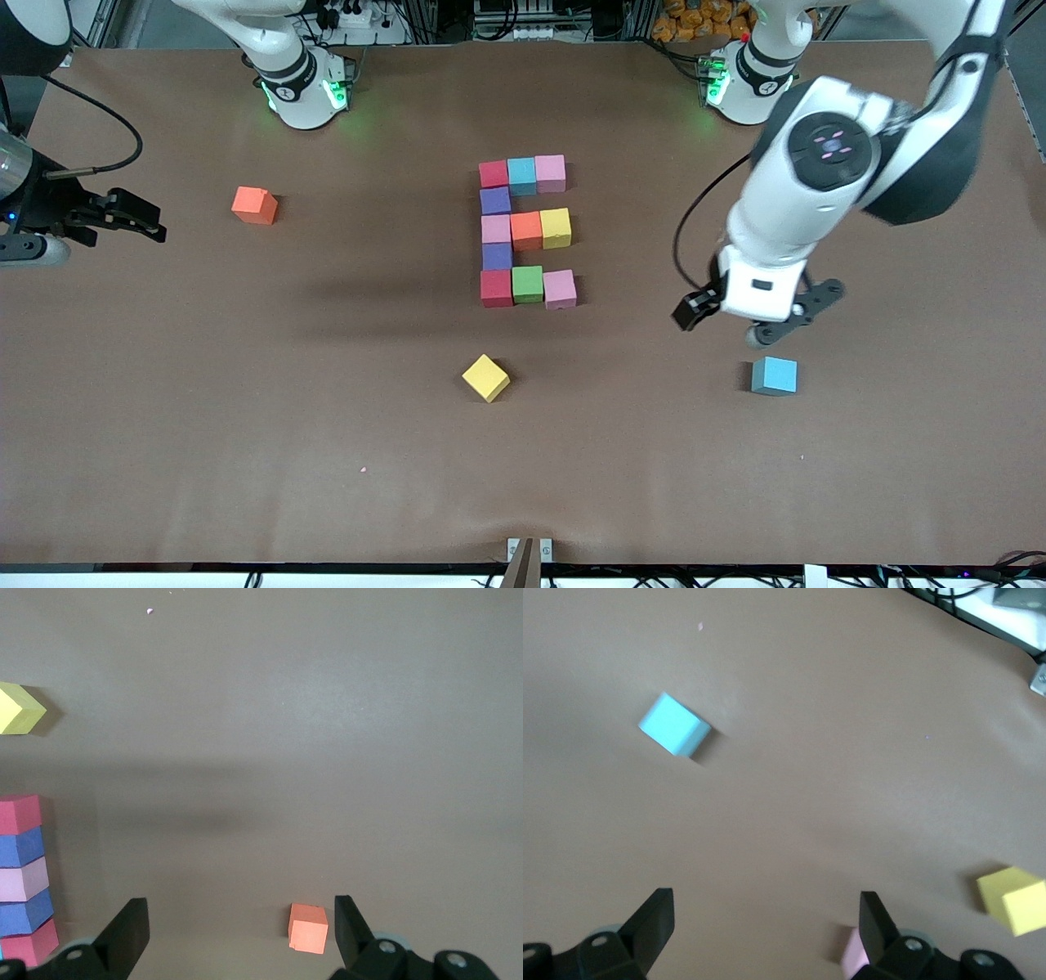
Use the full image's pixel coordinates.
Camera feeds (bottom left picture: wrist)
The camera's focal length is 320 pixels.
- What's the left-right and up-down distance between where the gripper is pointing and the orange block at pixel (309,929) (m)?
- 0.095 metres to the right / 0.238 metres down
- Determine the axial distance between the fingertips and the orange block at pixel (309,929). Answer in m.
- 0.366 metres
